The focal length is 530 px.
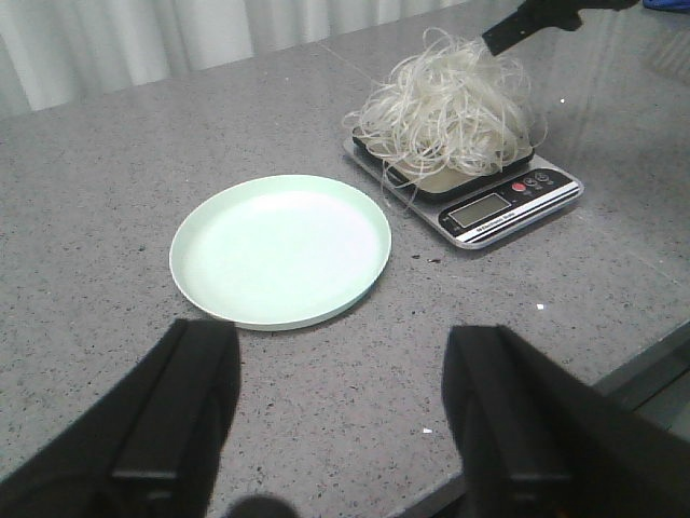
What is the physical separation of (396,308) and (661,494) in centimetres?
34.5

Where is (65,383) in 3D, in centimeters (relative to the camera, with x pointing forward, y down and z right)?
(36.8, 10.2, -19.4)

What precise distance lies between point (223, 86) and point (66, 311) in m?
0.395

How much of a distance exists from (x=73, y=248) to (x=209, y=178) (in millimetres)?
145

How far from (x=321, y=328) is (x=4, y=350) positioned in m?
0.234

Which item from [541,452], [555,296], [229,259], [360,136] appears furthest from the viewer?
[360,136]

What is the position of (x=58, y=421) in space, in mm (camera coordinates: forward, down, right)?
(347, 121, -187)

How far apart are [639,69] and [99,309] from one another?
70.0 cm

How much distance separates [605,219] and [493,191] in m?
0.102

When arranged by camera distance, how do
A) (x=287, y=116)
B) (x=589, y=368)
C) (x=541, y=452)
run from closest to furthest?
(x=541, y=452)
(x=589, y=368)
(x=287, y=116)

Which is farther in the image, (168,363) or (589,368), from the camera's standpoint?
(589,368)

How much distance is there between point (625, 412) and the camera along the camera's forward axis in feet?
0.256

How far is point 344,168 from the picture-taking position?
55.3 cm

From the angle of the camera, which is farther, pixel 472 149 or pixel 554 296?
pixel 472 149

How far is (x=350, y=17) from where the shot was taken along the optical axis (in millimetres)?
847

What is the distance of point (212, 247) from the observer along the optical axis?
45.6 centimetres

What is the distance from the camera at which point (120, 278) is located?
44.3cm

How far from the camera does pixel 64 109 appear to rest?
2.230 feet

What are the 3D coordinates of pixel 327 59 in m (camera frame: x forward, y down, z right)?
(0.767, -0.253, -0.027)

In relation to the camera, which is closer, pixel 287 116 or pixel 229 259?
pixel 229 259

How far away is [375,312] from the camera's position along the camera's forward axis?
0.403 metres

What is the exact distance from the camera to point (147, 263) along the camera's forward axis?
45.5 centimetres

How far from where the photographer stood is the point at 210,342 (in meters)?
0.101
